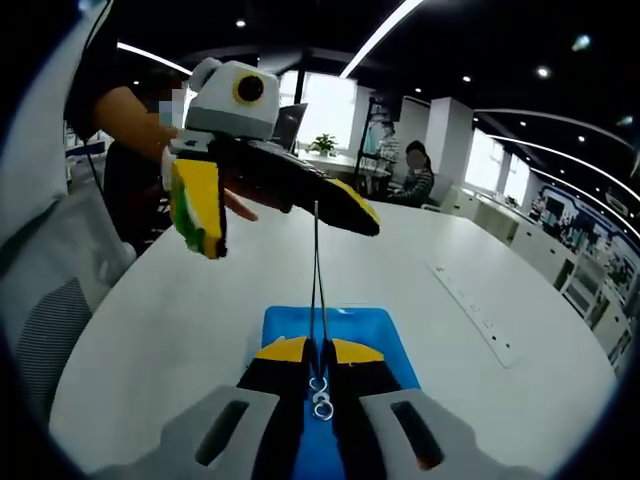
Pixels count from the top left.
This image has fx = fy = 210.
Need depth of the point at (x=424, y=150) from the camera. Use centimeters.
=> 180.8 centimeters
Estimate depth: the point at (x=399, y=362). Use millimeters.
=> 156 millimeters
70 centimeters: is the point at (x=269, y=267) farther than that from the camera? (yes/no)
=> no
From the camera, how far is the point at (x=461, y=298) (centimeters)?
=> 31.5 centimeters
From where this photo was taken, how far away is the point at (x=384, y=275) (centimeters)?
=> 35.6 centimeters
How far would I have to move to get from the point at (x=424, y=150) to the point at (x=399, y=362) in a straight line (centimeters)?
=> 219.2 centimeters
